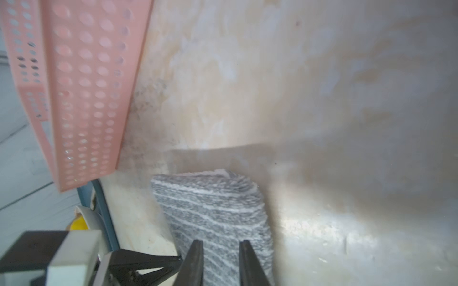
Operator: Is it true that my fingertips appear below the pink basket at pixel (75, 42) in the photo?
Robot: yes
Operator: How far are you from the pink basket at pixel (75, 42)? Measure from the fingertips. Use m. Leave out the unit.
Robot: 0.19
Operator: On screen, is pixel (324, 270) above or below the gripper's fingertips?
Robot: below
